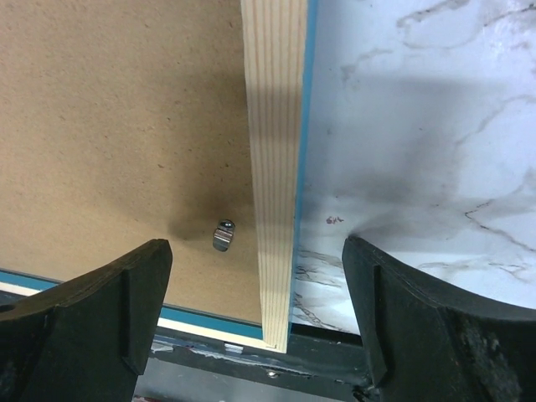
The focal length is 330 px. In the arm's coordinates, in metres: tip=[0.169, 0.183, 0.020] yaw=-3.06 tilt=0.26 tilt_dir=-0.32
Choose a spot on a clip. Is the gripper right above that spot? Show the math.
Clip: at (223, 235)
Where the gripper would land: (259, 238)
Error right in the image ≈ -0.017 m
Error up in the image ≈ 0.000 m
Image right, in the arm's axes = (cos(yaw), sin(yaw)) = (cos(-3.06), sin(-3.06)) = (-0.997, -0.082)
Image up, in the arm's axes = (-sin(yaw), cos(yaw)) = (0.082, -0.997)
Move = error right × image right + error up × image up = -0.017 × (-0.997, -0.082) + 0.000 × (0.082, -0.997) = (0.017, 0.001) m
Target = tip + move = (0.169, 0.183) + (0.017, 0.001) = (0.186, 0.184) m
Distance to move = √(0.017² + 0.001²) = 0.017 m
Lined up (within 0.02 m)? 0.017 < 0.02, so yes
